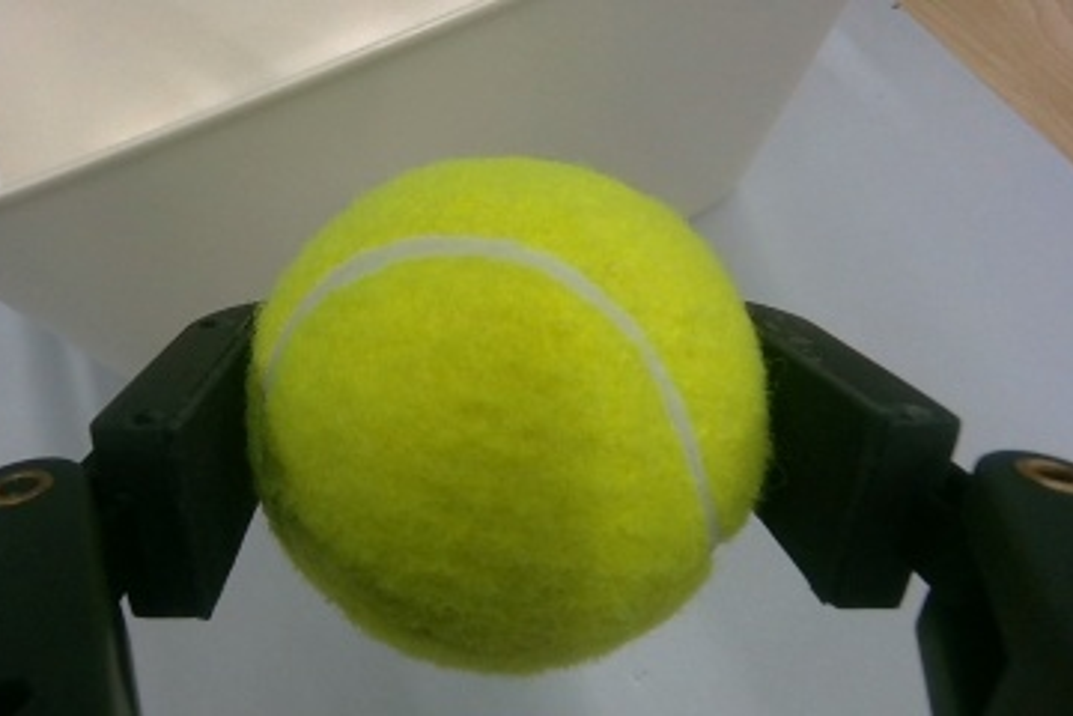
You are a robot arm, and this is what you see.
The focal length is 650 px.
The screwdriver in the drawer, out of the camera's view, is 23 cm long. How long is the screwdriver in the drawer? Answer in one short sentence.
The screwdriver in the drawer is 23 cm long.
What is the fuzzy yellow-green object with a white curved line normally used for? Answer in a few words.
Playing tennis
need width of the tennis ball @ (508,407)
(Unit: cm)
6.5 cm
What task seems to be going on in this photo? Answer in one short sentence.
A gripper is picking up or moving an object near a white container.
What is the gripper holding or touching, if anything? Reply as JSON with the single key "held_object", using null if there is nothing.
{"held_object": "tennis ball"}
